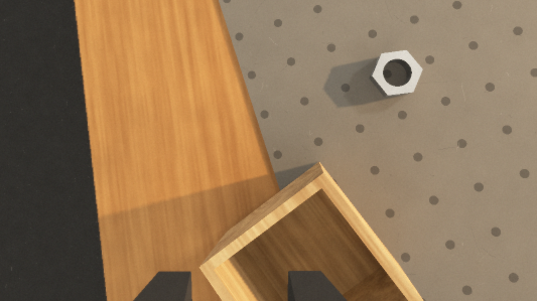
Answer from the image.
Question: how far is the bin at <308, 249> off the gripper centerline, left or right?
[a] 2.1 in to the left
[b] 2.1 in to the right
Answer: b

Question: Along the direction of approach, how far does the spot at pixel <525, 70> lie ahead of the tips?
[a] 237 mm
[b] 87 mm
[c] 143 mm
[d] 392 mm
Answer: a

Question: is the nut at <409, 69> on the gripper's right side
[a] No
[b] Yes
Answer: b

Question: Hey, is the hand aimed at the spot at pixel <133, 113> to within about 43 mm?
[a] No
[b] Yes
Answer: a

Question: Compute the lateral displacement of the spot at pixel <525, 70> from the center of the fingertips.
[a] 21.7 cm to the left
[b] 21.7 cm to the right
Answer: b

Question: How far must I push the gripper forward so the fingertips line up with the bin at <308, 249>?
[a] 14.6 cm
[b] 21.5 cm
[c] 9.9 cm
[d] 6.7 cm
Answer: b

